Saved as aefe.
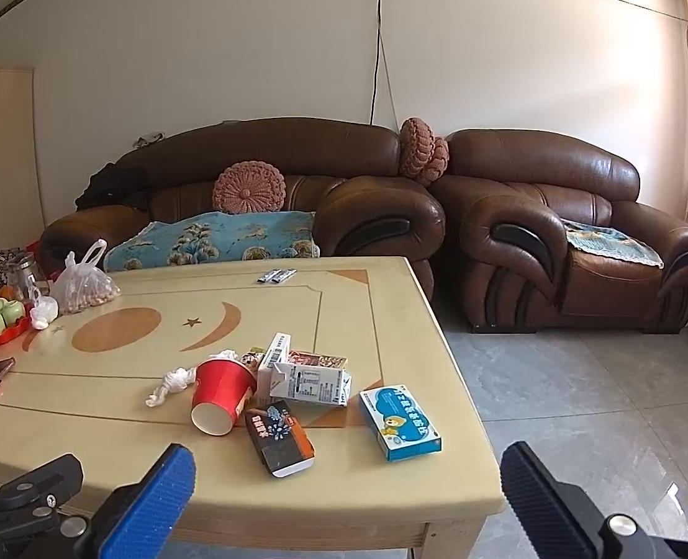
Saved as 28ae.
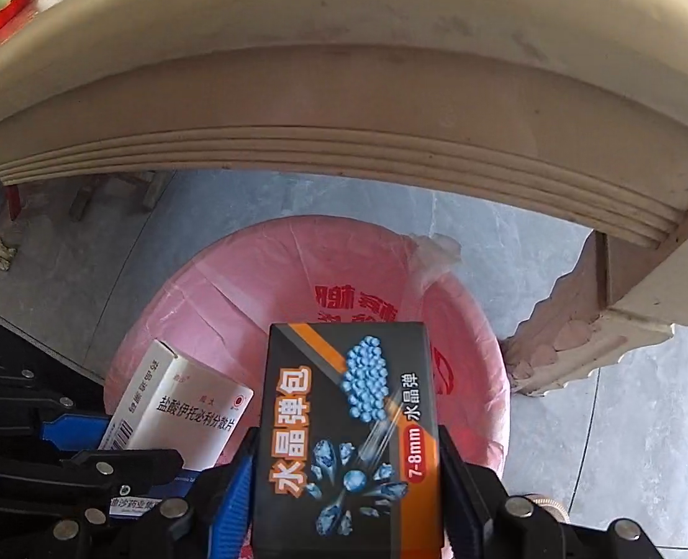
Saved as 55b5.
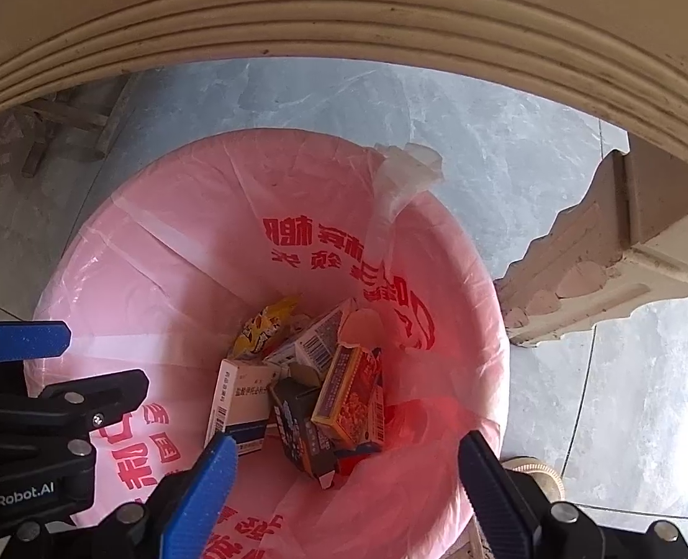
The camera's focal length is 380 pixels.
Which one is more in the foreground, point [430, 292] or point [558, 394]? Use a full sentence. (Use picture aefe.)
Point [430, 292] and point [558, 394] differ in depth, and the closer of them is point [558, 394].
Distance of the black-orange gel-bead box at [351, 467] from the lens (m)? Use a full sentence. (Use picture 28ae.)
Seen from the camera, the black-orange gel-bead box at [351, 467] lies at a depth of 0.09m.
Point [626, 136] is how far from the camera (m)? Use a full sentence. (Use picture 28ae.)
The estimated depth of point [626, 136] from the camera is 0.09m.
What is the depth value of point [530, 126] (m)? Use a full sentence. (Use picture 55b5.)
The depth of point [530, 126] is 0.50m.
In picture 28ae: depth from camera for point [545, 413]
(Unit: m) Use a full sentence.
Relative to the camera, point [545, 413] sits at a depth of 0.42m.
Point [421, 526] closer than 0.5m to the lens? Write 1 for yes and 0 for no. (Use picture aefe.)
1
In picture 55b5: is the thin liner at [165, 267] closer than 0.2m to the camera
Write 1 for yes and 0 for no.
0
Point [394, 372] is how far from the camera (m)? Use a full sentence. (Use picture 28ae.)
The camera is separated from point [394, 372] by 0.11m.
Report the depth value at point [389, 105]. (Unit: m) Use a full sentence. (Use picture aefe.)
The camera sees point [389, 105] at a depth of 2.07m.
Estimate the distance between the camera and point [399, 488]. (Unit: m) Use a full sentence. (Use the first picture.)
Looking through the camera, point [399, 488] is about 0.33m away.
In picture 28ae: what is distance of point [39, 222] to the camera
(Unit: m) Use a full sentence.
From the lens, point [39, 222] is about 0.75m away.
